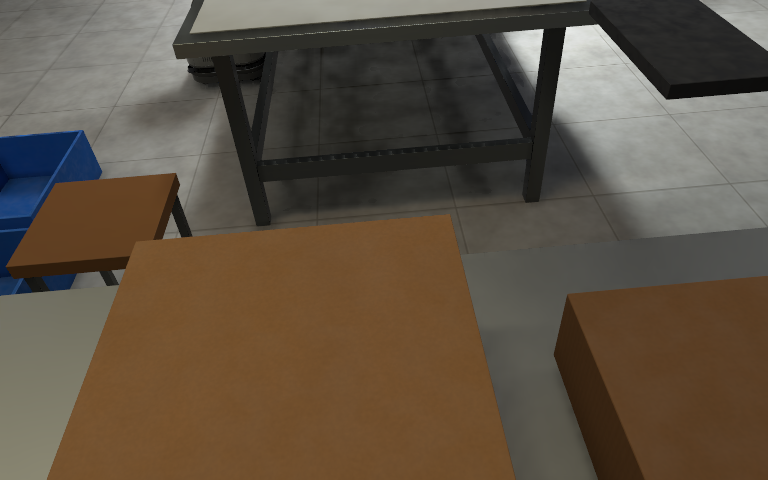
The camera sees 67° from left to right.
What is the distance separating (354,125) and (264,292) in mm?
2424

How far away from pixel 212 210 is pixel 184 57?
0.851m

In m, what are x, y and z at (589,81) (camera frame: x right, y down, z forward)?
(1.162, -0.896, 3.280)

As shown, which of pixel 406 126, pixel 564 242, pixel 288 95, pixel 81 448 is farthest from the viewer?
pixel 288 95

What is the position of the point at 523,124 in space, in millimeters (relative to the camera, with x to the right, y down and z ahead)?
(591, -490, 2458)

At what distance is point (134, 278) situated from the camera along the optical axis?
766 millimetres

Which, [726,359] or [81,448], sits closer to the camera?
[81,448]

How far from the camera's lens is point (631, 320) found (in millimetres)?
769

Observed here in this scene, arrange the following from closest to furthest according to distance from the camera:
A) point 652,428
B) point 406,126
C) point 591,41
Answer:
1. point 652,428
2. point 406,126
3. point 591,41

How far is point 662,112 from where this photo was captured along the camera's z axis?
9.809 feet

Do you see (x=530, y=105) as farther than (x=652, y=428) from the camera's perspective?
Yes

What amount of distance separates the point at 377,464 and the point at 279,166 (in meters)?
1.861

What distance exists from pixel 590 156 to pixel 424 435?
242.3 centimetres

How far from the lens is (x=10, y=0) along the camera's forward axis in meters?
4.897

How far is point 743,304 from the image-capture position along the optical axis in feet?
2.556

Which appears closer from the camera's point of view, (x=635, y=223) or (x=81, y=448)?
(x=81, y=448)

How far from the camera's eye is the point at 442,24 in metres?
1.866

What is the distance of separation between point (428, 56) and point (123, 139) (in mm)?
1859

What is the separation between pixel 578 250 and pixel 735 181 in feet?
6.068

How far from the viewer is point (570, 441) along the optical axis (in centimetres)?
82.8

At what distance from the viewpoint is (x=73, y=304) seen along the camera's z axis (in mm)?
1085

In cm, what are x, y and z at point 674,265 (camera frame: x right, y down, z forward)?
(53.8, 4.7, 107.4)

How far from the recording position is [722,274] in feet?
3.447
